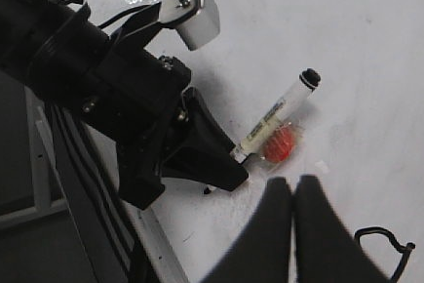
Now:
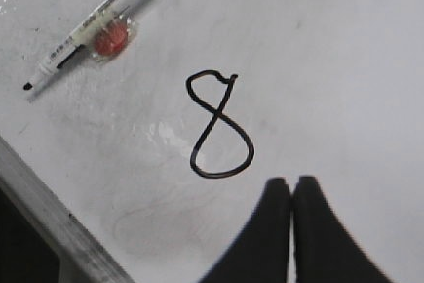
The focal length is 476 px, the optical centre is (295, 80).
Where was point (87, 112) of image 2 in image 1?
hidden
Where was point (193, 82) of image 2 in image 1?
[362, 237]
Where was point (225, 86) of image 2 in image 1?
[400, 255]
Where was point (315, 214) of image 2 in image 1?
on the gripper
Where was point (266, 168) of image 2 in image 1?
out of view
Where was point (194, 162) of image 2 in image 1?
out of view
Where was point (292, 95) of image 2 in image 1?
out of view
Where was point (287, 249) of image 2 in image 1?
on the gripper
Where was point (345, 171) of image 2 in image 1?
out of view
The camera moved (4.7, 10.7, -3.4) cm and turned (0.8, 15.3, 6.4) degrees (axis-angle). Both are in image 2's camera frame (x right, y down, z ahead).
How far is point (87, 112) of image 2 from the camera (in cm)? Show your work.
In image 1: hidden, so can't triangulate
Estimated depth ≈ 37.1 cm
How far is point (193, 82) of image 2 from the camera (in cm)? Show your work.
In image 1: (362, 237)
Lens distortion: small
Corrected for the turn = (362, 237) rotated by (-0.8, -15.3, -6.4) degrees = (252, 242)
Parallax in y = 242 − 82 = 160 px
Pixels from centre = 242 − 80 = 162 px
Depth = (focal length × move down − pixels from centre × move ahead) ÷ parallax = (476 × 10.7 − 162 × (-3.4)) ÷ 160 = (5093.2 − (-550.8)) ÷ 160 = 5644 ÷ 160 = 35.3 cm
